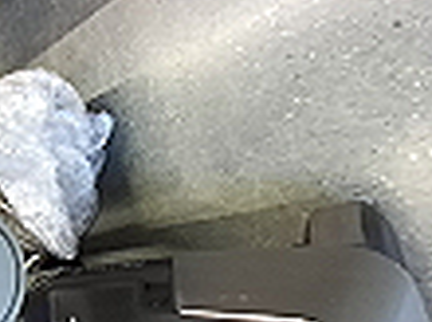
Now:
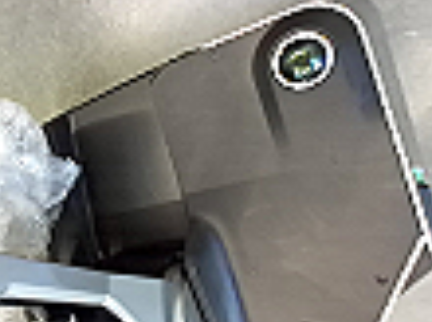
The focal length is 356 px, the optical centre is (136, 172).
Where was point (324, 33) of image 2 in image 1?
out of view
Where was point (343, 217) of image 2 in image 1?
out of view
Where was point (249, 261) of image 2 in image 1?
out of view
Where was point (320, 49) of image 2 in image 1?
out of view
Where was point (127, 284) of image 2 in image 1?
out of view
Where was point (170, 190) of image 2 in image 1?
out of view
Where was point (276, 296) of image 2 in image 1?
out of view
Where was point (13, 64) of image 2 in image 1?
hidden
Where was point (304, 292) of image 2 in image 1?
out of view
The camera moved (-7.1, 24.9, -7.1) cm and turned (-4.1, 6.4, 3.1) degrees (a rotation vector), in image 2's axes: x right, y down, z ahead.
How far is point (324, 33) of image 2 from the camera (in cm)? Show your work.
In image 1: out of view, so can't triangulate
Depth ~ 33.0 cm
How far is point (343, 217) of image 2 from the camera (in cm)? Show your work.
In image 1: out of view, so can't triangulate
Depth ~ 35.4 cm
